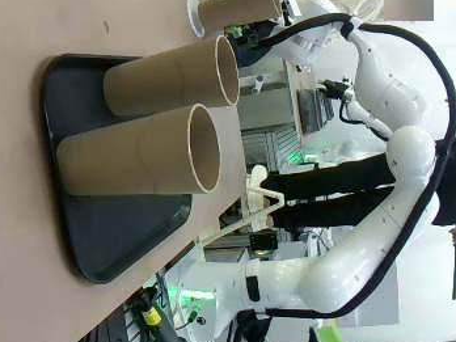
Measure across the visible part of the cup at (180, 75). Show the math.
Physical size: about 16.1 cm
Opposite edges: (104, 83), (236, 70)
Size in the image = sqrt((236 - 104)^2 + (83 - 70)^2) = 133 px
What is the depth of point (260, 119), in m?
2.425
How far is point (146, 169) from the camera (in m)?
0.426
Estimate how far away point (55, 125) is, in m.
0.477
